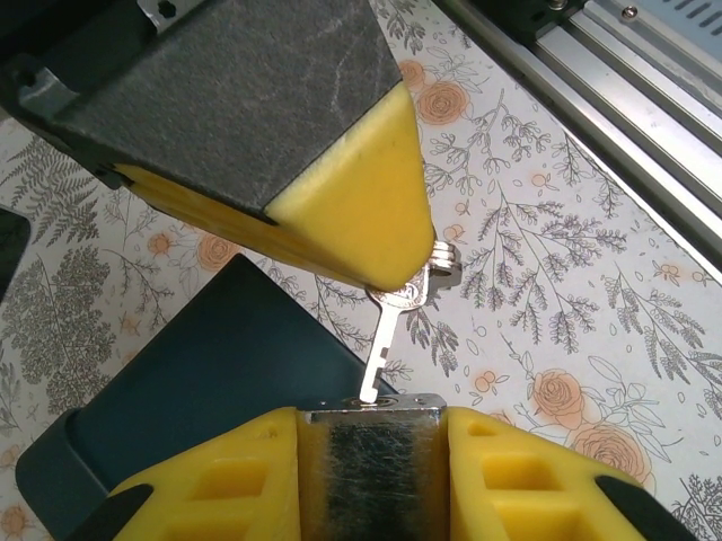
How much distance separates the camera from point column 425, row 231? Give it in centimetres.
9.4 centimetres

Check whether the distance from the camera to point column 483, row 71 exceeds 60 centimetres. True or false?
false

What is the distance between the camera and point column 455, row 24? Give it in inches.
14.0 inches

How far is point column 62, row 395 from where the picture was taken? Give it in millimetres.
332 millimetres

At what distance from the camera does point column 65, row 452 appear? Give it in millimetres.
108 millimetres

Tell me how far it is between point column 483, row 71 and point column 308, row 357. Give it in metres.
0.301 metres

